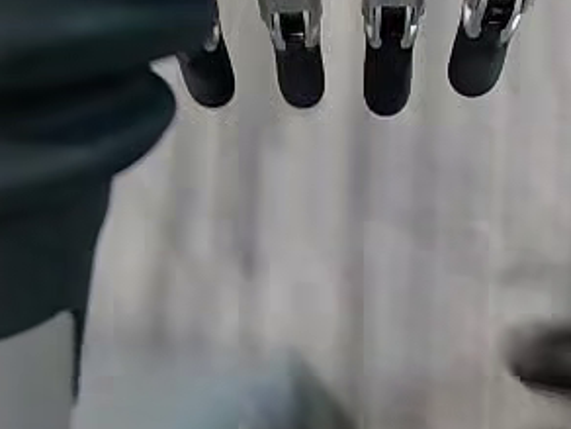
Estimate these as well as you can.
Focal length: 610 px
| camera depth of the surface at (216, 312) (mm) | 736 |
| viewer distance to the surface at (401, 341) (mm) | 666 |
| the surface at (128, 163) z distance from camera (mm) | 67 |
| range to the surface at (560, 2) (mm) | 647 |
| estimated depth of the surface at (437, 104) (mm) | 674 |
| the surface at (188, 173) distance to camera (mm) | 760 |
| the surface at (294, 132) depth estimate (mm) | 721 |
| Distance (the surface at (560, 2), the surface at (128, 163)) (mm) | 693 |
